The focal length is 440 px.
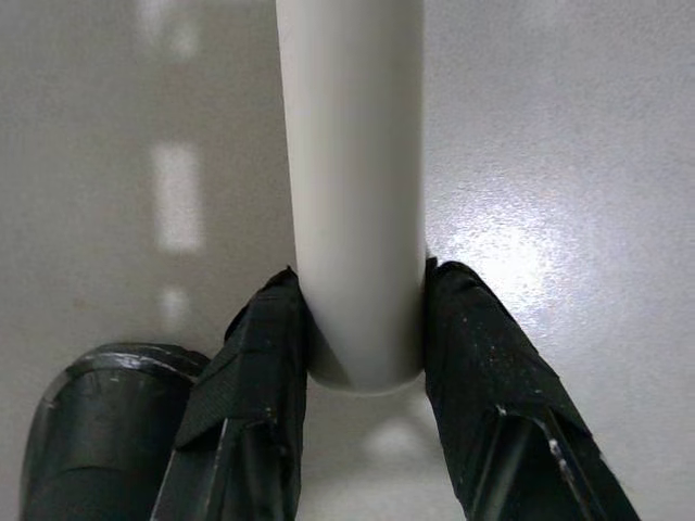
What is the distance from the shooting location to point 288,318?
2.99 inches

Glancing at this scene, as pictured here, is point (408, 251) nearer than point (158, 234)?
Yes

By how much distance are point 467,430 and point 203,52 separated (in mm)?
107

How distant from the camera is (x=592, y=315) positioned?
0.11 metres

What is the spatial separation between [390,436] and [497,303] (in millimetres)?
58

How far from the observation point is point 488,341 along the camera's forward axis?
69 mm

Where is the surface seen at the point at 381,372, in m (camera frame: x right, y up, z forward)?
(0.006, -0.022, 0.084)

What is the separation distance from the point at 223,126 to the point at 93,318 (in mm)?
65

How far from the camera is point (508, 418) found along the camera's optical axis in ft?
0.20

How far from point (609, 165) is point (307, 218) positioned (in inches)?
3.05

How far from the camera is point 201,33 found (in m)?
0.11

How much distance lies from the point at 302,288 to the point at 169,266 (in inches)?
2.08

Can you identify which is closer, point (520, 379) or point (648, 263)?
point (520, 379)

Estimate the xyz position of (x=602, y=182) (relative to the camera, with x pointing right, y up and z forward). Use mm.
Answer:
(62, 18, 109)

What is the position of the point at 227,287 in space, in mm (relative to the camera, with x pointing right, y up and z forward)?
(-33, -8, 121)

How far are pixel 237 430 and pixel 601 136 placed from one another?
10.4cm

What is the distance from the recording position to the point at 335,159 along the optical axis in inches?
2.97

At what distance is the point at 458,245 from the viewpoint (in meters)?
0.11

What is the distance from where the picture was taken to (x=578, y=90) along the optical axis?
0.346ft

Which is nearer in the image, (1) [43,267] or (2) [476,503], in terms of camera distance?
(2) [476,503]

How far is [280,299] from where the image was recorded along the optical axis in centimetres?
8.0
